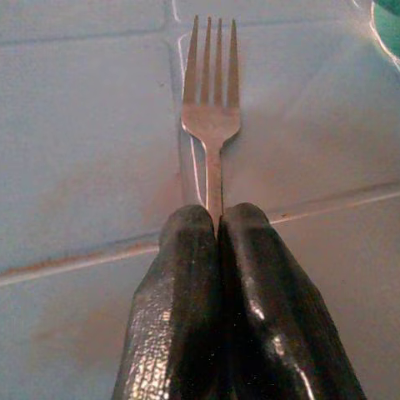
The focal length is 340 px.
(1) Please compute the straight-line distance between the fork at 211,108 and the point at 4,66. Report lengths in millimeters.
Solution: 89 millimeters
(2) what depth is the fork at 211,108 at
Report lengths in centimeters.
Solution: 13.4 centimeters
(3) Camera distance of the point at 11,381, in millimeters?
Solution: 89 millimeters
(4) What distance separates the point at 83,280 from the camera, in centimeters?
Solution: 10.3 centimeters
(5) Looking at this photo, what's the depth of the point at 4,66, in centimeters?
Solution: 14.0 centimeters
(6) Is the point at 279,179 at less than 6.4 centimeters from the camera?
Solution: no
